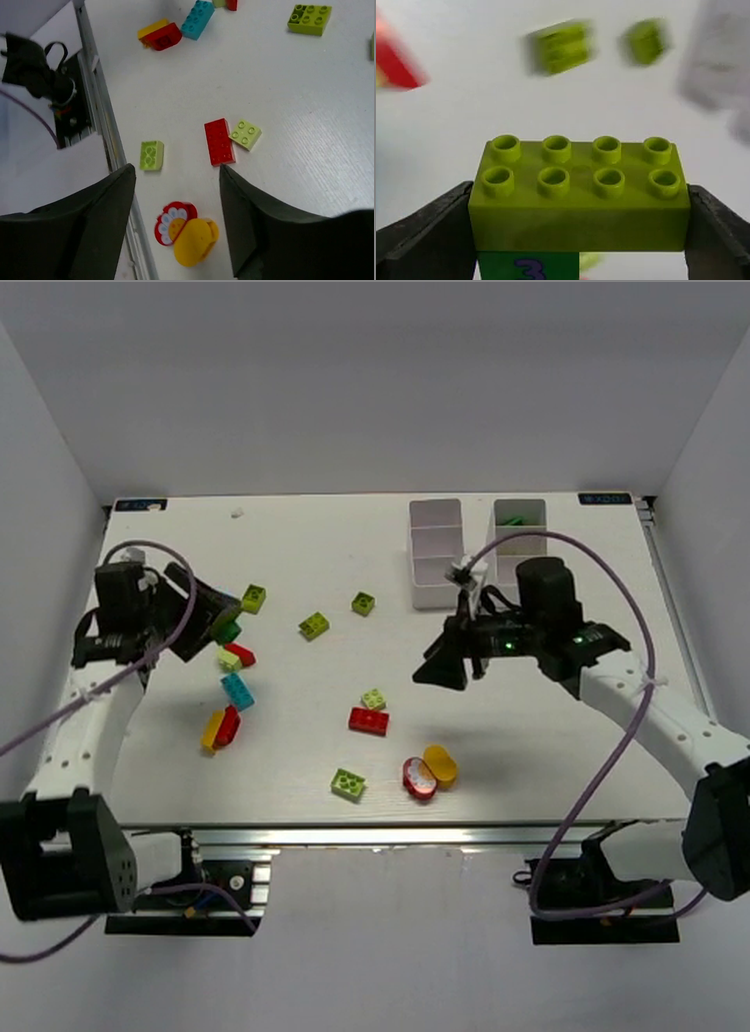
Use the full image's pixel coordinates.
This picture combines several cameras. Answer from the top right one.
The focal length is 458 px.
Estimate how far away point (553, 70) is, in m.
0.343
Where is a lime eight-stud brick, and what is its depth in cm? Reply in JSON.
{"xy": [579, 197], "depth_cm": 12.9}
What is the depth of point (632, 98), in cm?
43.6
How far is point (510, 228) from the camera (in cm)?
12.9
